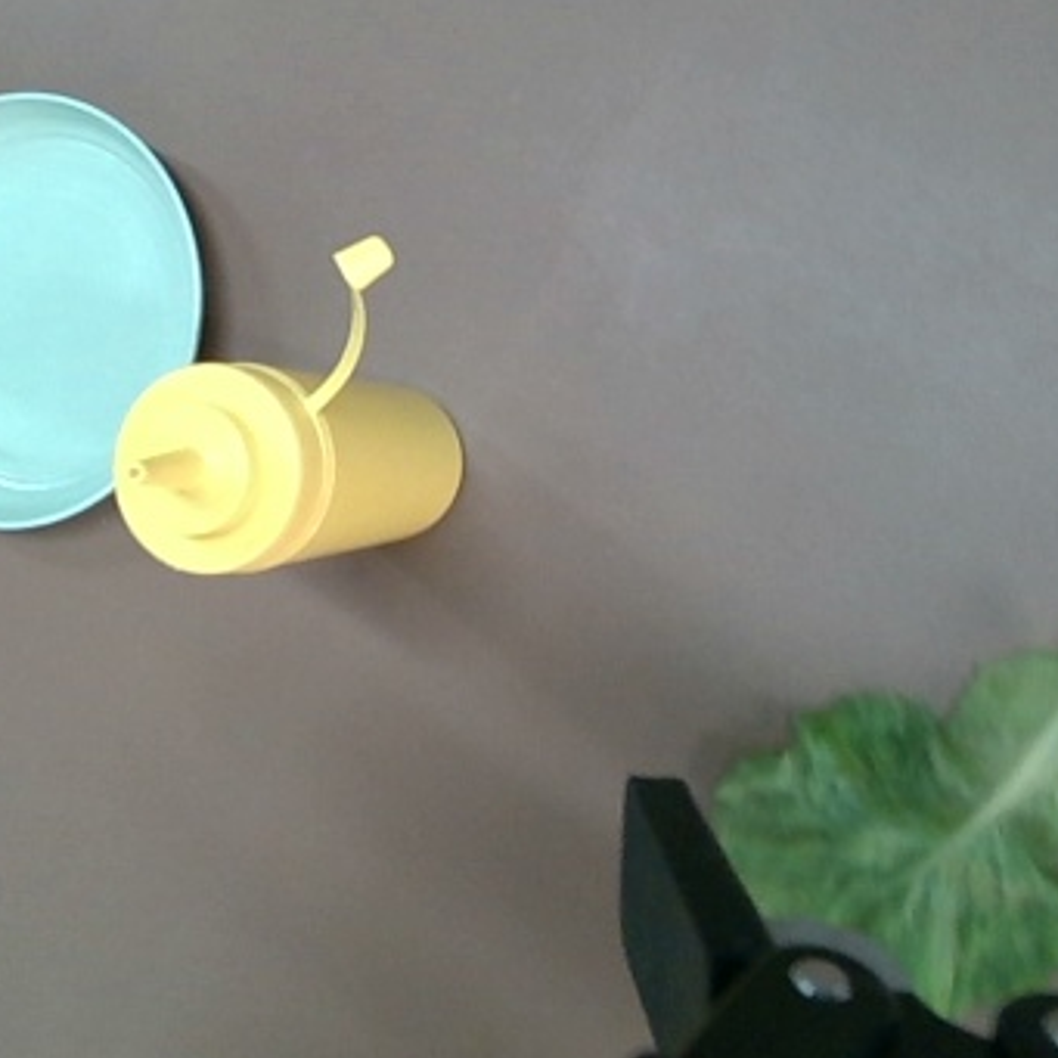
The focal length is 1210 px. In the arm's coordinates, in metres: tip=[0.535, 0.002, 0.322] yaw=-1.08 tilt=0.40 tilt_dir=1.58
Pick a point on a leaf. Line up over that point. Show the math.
Leaf: pixel (901, 826)
Going straight down, the gripper lands at: (620, 570)
Error right in the picture: about 0.095 m
Error up in the picture: about -0.085 m
Picture right, in the arm's axes = (cos(yaw), sin(yaw)) = (cos(-1.08), sin(-1.08)) = (0.471, -0.882)
Picture up, in the arm's axes = (-sin(yaw), cos(yaw)) = (0.882, 0.471)
Move = error right * picture right + error up * picture up = 0.095 * (0.471, -0.882) + (-0.085) * (0.882, 0.471) = (-0.030, -0.124) m
Goal = tip + move = (0.535, 0.002) + (-0.030, -0.124) = (0.505, -0.122) m
Length of the move = sqrt((-0.030)^2 + (-0.124)^2) = 0.128 m
Lined up to begin with (within 0.02 m)? 0.128 >= 0.02, so no
